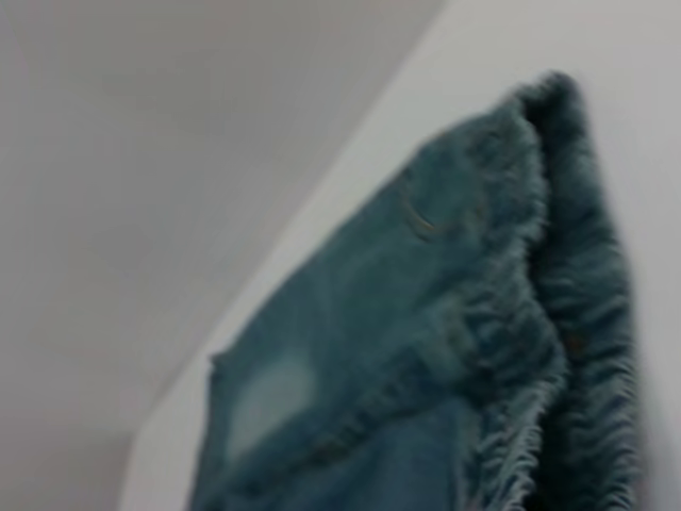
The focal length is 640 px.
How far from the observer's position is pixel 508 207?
262mm

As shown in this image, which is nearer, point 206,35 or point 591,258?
point 591,258

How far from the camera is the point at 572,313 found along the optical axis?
234 millimetres

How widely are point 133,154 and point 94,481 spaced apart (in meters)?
0.772

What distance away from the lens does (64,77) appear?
1.645 ft

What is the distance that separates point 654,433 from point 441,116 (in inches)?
9.90

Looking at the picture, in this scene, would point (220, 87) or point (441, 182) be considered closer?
point (441, 182)

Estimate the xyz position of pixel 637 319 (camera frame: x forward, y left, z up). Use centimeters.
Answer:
(22.5, -10.0, -2.2)

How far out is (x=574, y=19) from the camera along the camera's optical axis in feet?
1.028

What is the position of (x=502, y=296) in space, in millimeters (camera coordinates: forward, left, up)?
(257, -62, -16)

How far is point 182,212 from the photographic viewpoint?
2.042 feet

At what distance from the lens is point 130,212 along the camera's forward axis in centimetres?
62.0

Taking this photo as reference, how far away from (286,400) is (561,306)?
11.11 inches

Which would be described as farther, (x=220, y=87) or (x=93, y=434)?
(x=93, y=434)

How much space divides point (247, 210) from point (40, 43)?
22.3cm

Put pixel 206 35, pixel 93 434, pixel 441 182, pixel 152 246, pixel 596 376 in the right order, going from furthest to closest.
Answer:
pixel 93 434, pixel 152 246, pixel 206 35, pixel 441 182, pixel 596 376

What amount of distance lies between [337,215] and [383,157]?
0.071m

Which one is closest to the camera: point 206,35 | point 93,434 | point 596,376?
point 596,376

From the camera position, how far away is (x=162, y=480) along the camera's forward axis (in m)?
0.745

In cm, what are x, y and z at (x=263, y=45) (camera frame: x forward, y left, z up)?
(48.6, 6.3, 15.8)

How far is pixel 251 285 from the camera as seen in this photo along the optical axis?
674 mm

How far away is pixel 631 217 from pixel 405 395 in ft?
0.407

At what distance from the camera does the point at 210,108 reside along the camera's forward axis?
528 mm
